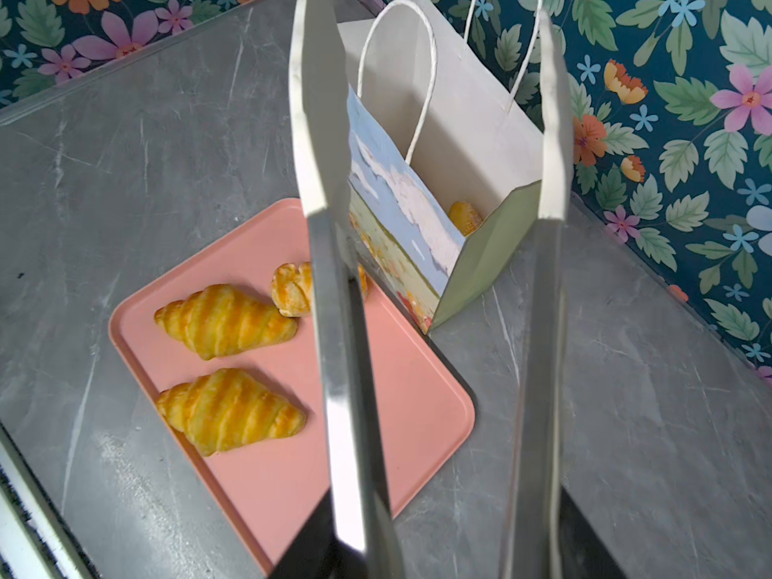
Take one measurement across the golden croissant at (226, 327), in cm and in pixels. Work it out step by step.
Actual size ≈ 7.8 cm
Edges: (216, 284), (233, 354)
Size in pixels = sqrt((233 - 216)^2 + (354 - 284)^2) = 72 px
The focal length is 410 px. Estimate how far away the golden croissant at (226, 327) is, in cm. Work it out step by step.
Depth = focal length * actual size / size in pixels = 410 * 7.8 / 72 = 44.4 cm
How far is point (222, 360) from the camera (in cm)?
48.2
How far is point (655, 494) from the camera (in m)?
0.510
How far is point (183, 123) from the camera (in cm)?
59.1
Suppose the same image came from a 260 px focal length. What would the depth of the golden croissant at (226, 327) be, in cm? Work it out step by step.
Depth = focal length * actual size / size in pixels = 260 * 7.8 / 72 = 28.2 cm
